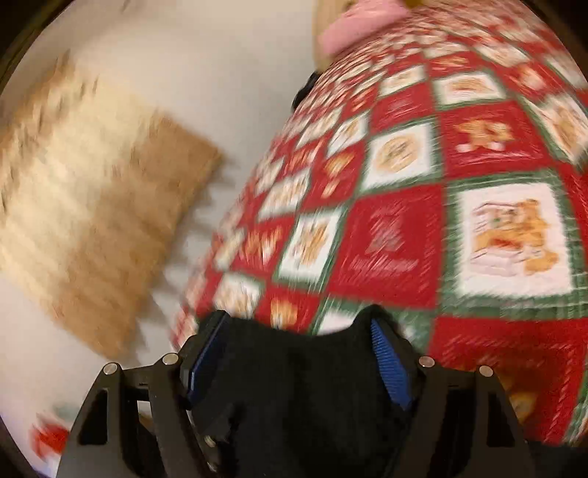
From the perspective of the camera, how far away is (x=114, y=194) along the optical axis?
94.5 centimetres

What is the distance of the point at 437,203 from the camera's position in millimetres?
128

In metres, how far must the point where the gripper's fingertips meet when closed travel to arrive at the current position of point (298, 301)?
0.06

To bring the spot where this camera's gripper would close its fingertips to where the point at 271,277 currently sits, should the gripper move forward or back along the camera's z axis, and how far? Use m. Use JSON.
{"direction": "forward", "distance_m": 0.117}

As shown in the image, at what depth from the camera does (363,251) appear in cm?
16.3

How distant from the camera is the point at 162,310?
118.8 centimetres

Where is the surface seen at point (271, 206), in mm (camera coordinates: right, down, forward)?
(-41, -76, 364)

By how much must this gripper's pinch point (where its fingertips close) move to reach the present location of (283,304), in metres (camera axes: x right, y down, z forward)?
(-0.013, 0.011, 0.075)

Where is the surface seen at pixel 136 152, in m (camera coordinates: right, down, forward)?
(-0.957, -0.602, 1.002)

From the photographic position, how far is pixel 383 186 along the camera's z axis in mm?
178

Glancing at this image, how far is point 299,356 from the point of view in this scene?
0.493ft

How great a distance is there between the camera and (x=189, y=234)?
129.0 centimetres

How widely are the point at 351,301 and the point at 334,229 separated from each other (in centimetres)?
7.7

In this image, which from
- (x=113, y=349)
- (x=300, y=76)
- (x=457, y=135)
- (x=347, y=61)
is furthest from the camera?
(x=300, y=76)

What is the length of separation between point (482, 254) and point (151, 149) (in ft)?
4.95

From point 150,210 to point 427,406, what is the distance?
1394 millimetres

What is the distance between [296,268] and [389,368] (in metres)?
0.15

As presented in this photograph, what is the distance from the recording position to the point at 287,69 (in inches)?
54.61

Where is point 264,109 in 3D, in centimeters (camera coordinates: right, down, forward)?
(-26.5, -119.3, 160.0)

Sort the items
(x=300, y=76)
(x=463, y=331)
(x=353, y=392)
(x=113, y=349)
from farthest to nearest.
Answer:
(x=300, y=76)
(x=113, y=349)
(x=353, y=392)
(x=463, y=331)

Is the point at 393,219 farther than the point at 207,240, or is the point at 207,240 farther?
the point at 207,240

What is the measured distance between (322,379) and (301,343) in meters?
0.04

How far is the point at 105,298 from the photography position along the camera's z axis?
969 millimetres

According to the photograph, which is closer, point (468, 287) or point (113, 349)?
point (468, 287)

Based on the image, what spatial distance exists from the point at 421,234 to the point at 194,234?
1385mm

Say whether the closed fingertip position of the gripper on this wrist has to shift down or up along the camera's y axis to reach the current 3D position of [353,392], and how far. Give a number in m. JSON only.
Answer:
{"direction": "down", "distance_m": 0.043}

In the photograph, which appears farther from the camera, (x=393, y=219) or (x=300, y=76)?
(x=300, y=76)
